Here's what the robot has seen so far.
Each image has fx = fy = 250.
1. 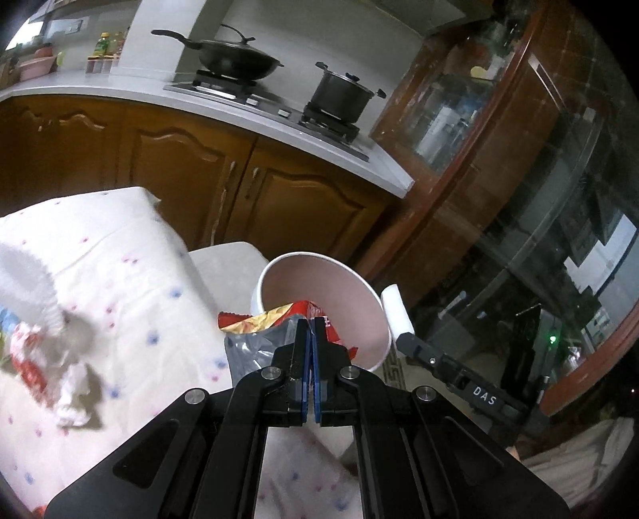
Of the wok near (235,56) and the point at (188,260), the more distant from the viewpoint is the wok near (235,56).
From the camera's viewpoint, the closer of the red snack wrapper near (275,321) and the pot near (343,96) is the red snack wrapper.
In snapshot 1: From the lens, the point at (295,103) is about 38.8 in away.
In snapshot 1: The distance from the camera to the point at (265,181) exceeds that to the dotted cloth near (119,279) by 18.7 in.
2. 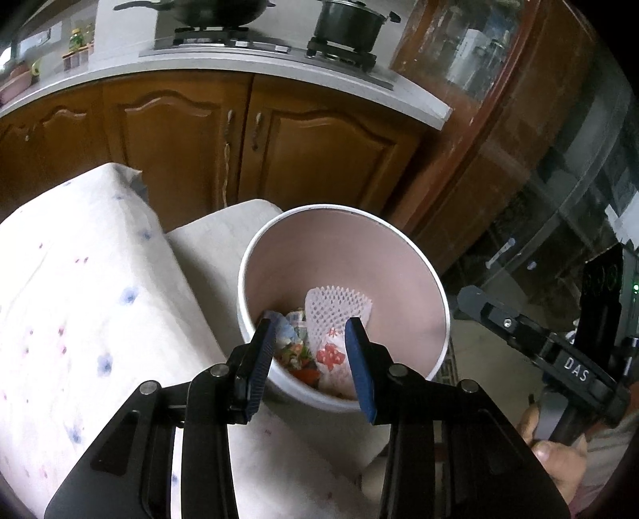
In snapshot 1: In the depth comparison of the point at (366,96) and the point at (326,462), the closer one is the point at (326,462).
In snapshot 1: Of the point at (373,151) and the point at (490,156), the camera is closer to the point at (490,156).
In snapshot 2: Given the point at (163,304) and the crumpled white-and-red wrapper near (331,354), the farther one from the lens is the crumpled white-and-red wrapper near (331,354).
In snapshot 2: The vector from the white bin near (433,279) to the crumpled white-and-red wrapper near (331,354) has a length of 5.9 in.
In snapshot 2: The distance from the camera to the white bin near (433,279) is 9.4 in.
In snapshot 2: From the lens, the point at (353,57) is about 22.0 in away.
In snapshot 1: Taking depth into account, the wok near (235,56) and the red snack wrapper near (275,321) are 35.0 in apart.
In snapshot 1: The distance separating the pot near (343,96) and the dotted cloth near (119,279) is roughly 34.0 in.
